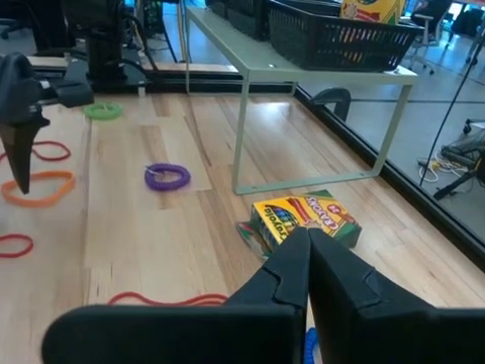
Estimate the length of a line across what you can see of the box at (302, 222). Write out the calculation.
Real span ≈ 12.2 cm
Opposite edges: (238, 230), (350, 217)
Span in the image = √((350 − 238)² + (230 − 217)²) = 113 px
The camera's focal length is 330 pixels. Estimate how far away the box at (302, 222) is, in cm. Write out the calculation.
Depth = focal length × real span / span in the image = 330 × 12.2 / 113 = 35.6 cm
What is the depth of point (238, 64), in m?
0.339
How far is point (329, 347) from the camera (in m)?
0.077
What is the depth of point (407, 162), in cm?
241.0
